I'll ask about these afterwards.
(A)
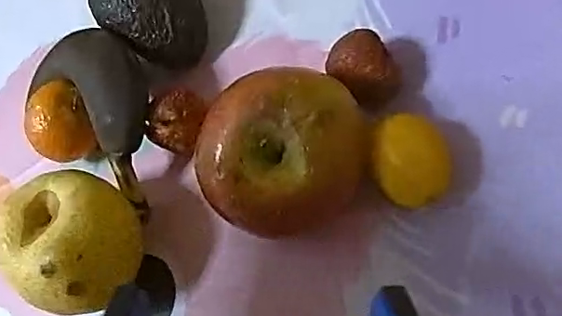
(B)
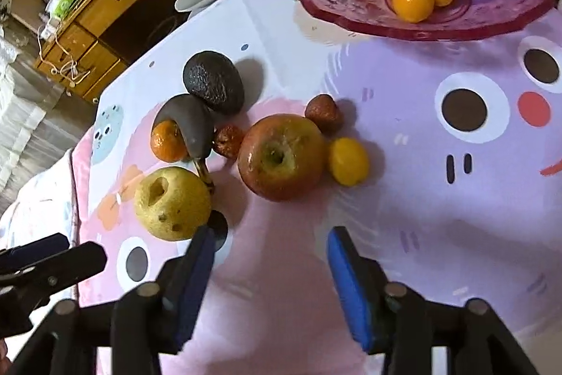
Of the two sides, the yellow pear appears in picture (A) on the left.
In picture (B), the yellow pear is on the left.
